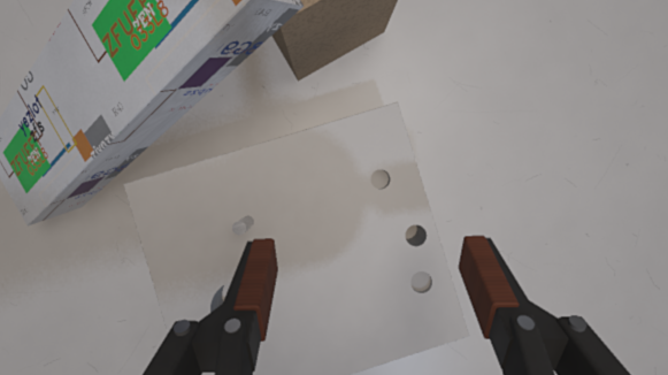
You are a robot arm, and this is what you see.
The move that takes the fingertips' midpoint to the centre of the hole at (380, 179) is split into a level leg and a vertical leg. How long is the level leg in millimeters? 31 mm
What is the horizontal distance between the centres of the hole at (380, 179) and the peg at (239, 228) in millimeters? 73 mm
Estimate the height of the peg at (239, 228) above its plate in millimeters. 20 mm
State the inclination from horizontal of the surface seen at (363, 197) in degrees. 0°
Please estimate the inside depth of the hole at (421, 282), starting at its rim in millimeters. 4 mm
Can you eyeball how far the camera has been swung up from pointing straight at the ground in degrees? 3°
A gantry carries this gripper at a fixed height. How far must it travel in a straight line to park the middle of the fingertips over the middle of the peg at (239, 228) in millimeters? 58 mm
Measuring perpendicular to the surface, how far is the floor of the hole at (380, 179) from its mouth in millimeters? 6 mm
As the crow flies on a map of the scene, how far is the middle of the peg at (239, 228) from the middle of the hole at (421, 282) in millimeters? 96 mm
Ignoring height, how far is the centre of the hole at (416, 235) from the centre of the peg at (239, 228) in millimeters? 88 mm
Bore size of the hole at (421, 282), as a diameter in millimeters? 11 mm
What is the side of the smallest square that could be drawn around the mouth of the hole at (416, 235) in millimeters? 12 mm
